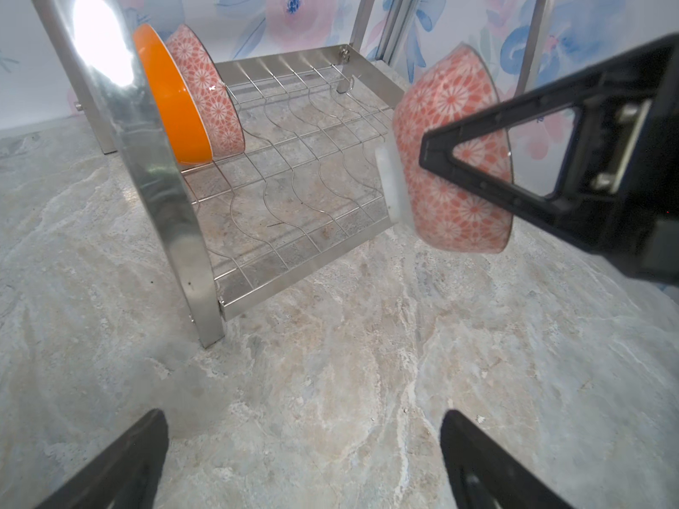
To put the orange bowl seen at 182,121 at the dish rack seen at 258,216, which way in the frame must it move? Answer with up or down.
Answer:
down
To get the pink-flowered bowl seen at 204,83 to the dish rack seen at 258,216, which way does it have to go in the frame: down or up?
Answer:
down
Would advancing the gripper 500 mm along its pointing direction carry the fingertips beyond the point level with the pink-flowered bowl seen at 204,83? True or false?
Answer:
true
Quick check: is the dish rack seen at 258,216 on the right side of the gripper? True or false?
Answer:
false
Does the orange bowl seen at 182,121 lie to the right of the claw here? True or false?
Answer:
false
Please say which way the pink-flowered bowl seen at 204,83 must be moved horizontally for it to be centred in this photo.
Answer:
right
